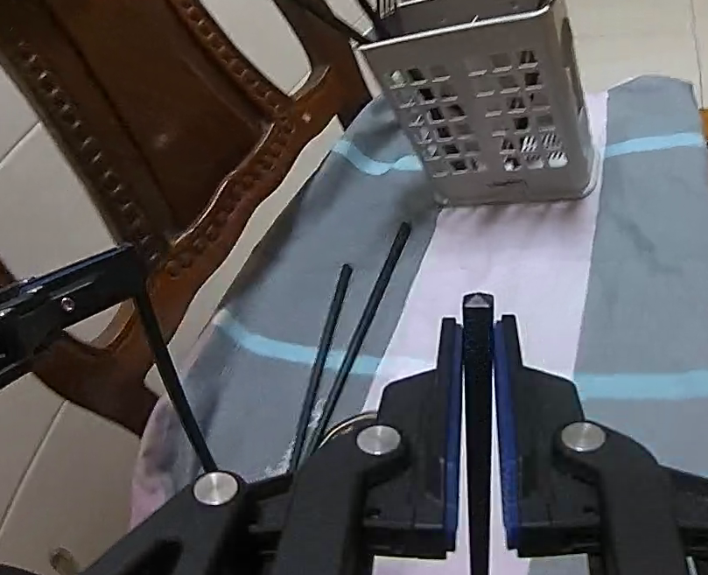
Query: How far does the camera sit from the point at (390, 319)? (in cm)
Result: 39.4 cm
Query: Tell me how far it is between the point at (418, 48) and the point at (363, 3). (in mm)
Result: 71 mm
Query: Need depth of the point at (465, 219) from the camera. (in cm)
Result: 42.3 cm
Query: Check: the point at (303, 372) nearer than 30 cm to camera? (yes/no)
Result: No
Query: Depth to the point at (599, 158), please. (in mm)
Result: 388 mm
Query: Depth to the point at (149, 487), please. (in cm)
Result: 35.8 cm
